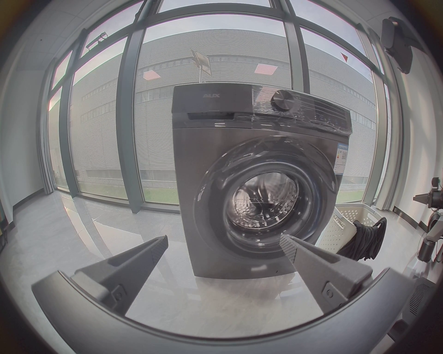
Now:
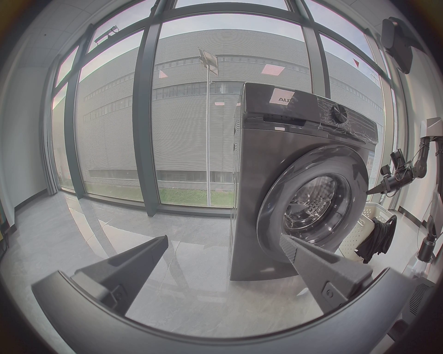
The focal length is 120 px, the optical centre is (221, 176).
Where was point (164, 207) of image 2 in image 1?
[148, 205]
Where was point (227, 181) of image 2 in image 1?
hidden
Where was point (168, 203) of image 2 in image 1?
[152, 201]
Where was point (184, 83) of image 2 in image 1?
[162, 86]
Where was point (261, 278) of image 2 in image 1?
[225, 277]
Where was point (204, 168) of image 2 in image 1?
hidden
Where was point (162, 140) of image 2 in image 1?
[144, 140]
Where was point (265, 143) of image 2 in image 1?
[194, 141]
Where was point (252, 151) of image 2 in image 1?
[182, 149]
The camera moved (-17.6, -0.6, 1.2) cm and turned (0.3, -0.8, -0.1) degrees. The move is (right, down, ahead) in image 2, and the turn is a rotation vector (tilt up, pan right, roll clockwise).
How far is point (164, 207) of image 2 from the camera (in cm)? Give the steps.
In image 1: (148, 205)
Lens distortion: too large to triangulate
Depth by eye ~ 109.4 cm
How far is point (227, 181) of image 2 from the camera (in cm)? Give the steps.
In image 1: hidden, so can't triangulate
Depth by eye ~ 102.8 cm
